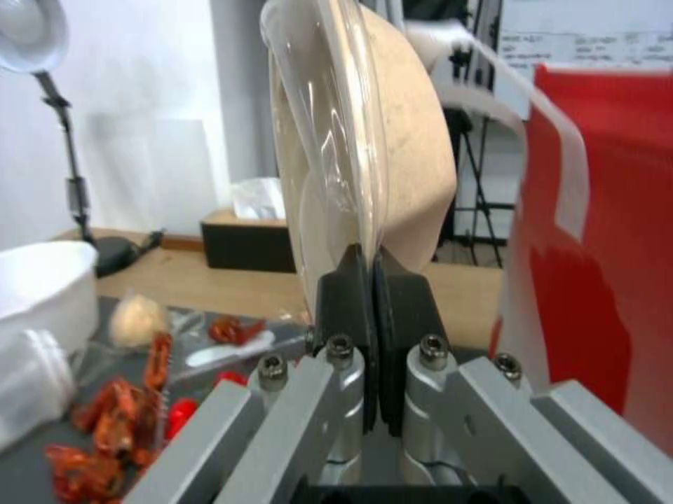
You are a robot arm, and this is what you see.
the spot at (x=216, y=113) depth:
822 mm
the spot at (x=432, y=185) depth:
155 mm
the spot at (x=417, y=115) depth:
154 mm
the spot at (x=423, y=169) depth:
153 mm
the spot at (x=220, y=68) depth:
817 mm
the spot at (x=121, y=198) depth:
810 mm
